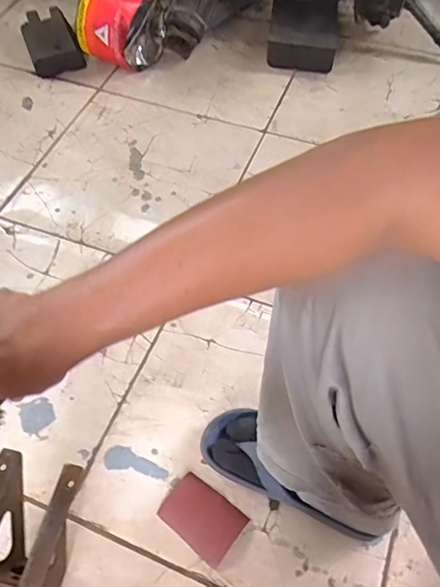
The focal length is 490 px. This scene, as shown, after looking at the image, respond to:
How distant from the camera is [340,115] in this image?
103.0 centimetres

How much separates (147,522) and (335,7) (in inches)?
43.09

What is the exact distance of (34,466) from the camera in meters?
0.677

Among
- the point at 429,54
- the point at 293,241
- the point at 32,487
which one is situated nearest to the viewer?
the point at 293,241

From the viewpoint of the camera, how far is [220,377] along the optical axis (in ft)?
2.446

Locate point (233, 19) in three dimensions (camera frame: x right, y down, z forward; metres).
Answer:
(0.033, -0.670, 1.190)

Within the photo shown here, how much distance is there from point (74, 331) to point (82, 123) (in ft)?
2.757

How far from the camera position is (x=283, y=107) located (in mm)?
1020

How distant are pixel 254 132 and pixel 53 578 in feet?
2.738

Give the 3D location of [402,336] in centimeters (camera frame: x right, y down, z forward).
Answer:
(10.0, 2.3, 26.8)

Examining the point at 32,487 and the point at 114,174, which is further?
the point at 114,174

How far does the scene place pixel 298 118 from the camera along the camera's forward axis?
3.332 ft

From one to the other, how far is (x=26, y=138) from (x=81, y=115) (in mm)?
124

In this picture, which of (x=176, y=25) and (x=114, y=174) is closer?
(x=114, y=174)

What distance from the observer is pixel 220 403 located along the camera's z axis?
72.6 cm

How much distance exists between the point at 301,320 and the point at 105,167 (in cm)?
75.8

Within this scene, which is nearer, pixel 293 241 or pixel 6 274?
pixel 293 241

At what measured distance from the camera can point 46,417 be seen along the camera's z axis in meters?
0.709

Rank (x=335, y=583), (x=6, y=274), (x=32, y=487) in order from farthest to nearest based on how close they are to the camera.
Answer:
(x=6, y=274)
(x=32, y=487)
(x=335, y=583)

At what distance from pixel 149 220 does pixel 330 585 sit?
0.633 meters

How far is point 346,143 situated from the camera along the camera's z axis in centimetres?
26.0

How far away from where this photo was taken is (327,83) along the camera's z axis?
104.8 cm

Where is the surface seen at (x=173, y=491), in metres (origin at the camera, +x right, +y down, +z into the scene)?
(-0.062, 0.268, 0.661)
